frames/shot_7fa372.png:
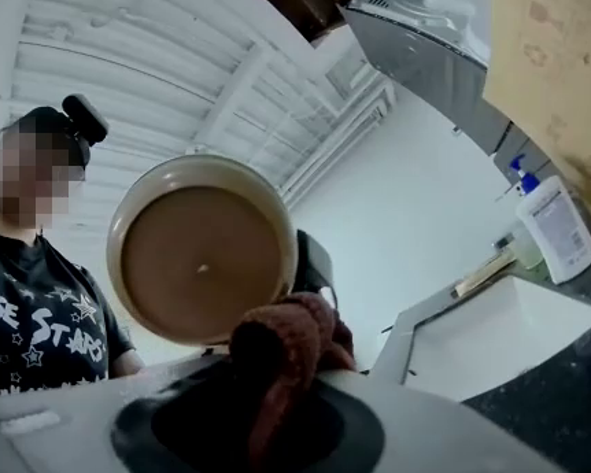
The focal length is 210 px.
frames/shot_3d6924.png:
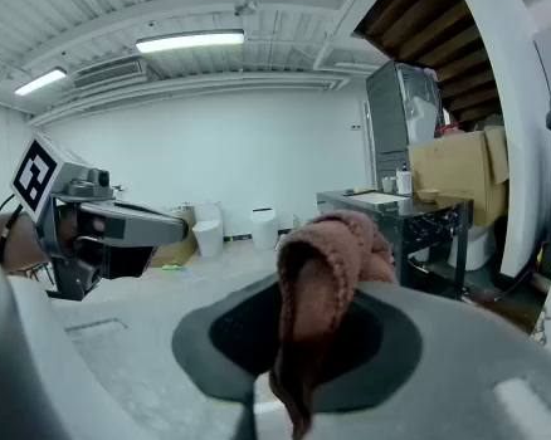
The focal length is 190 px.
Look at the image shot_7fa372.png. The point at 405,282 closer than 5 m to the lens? Yes.
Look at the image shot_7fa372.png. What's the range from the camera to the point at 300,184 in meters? 2.81 m.
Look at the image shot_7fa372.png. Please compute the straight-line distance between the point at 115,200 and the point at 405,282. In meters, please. 3.35 m.
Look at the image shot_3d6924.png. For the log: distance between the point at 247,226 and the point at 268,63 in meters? 2.79 m.
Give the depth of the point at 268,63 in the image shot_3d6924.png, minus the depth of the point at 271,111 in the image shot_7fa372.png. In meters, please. 0.40 m.
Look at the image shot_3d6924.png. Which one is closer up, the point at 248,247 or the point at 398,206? The point at 398,206.
